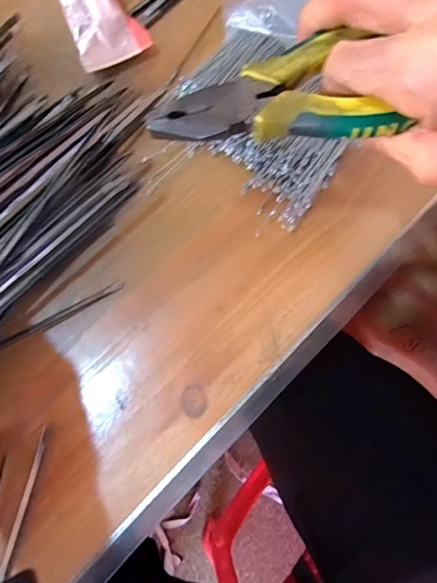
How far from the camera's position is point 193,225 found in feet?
0.937

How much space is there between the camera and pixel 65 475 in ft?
0.824

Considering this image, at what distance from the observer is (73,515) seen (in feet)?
0.808

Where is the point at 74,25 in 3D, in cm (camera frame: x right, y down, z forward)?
(-10.8, -19.9, 29.9)

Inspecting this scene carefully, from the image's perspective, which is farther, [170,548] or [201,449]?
[170,548]

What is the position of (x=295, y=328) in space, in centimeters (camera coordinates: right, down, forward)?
(5.3, 2.6, 27.2)

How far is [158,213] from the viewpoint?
0.941 ft

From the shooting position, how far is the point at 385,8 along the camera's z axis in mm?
148

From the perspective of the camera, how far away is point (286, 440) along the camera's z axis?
1.348 ft

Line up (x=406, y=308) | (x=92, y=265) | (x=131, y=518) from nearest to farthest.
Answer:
(x=131, y=518)
(x=92, y=265)
(x=406, y=308)

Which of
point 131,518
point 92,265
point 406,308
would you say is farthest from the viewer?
point 406,308

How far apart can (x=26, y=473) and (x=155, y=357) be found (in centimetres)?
10.9

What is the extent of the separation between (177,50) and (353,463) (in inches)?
16.24

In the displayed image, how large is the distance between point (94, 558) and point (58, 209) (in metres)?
0.225

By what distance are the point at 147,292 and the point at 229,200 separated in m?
0.090

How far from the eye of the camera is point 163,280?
0.277m

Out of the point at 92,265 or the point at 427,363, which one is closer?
the point at 92,265

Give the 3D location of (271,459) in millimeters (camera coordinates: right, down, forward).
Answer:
(54, 174, 402)

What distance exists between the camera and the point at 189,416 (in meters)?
0.258

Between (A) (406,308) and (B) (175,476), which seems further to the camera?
(A) (406,308)

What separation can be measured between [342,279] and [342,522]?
0.258 m

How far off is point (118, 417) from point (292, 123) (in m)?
0.203

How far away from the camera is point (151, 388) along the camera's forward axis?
0.262 metres
